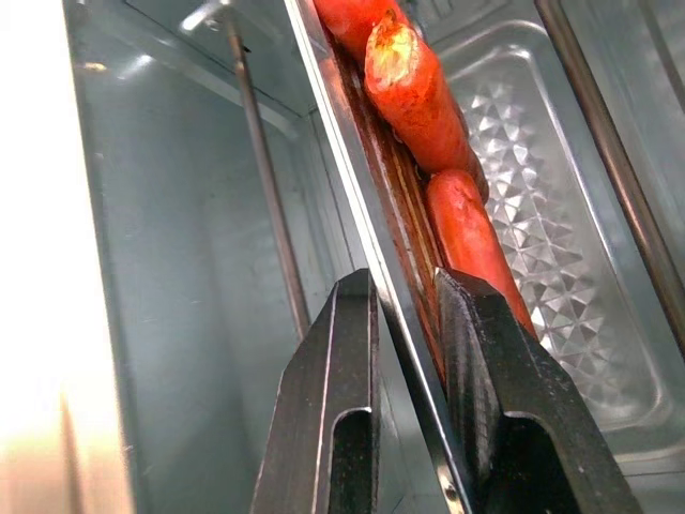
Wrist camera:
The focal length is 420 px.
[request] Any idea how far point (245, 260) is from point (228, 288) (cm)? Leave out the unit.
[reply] 2.2
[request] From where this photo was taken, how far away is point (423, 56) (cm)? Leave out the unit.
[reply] 11.6
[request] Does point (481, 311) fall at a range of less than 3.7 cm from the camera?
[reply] no
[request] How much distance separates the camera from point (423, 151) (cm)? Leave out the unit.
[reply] 13.7
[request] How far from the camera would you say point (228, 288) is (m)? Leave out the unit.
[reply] 0.210
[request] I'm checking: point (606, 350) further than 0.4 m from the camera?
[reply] no
